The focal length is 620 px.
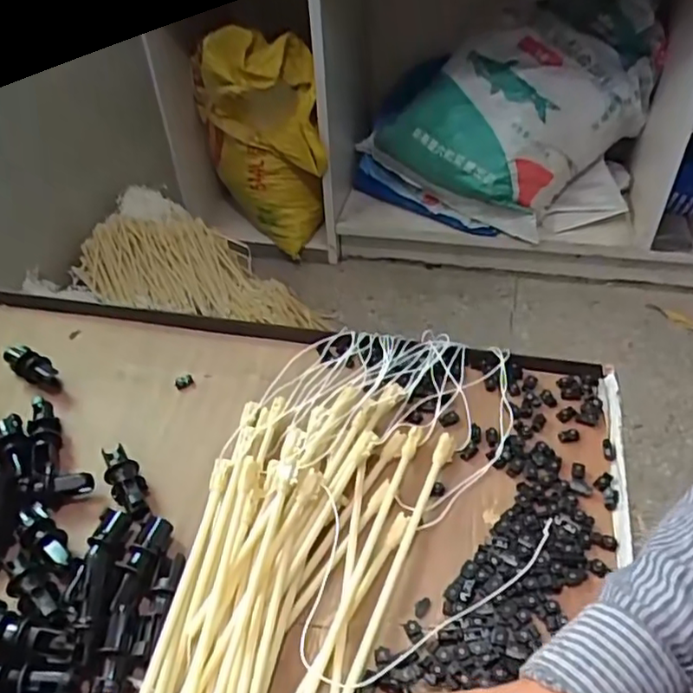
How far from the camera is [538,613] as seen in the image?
37.6cm

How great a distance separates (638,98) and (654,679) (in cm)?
152.2

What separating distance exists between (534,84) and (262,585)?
131.3 centimetres

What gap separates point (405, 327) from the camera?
149.0 centimetres

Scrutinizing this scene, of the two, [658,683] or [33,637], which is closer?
[658,683]

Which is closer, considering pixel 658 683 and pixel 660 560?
pixel 658 683

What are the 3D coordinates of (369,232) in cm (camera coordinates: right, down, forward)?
(6.0, -29.9, 162.4)

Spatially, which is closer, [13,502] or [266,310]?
[13,502]

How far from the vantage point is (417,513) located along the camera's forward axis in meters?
0.424

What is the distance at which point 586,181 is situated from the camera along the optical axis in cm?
157.8

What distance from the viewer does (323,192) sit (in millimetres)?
1655

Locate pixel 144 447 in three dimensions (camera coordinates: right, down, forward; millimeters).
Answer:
(-159, 80, 487)

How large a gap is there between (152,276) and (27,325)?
61.2 centimetres

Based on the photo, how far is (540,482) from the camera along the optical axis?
43.9 centimetres

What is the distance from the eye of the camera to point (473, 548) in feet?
1.352

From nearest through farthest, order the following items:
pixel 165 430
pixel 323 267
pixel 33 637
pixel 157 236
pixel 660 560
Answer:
pixel 660 560, pixel 33 637, pixel 165 430, pixel 157 236, pixel 323 267

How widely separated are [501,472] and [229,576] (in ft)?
0.666

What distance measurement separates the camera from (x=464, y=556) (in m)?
0.410

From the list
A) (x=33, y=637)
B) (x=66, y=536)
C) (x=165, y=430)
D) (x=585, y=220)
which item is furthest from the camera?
(x=585, y=220)

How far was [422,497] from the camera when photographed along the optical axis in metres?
0.433

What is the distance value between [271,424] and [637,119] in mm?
1445

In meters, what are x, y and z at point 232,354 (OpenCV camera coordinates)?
(-0.102, 0.007, 0.555)

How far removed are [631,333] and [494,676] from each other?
1289 millimetres
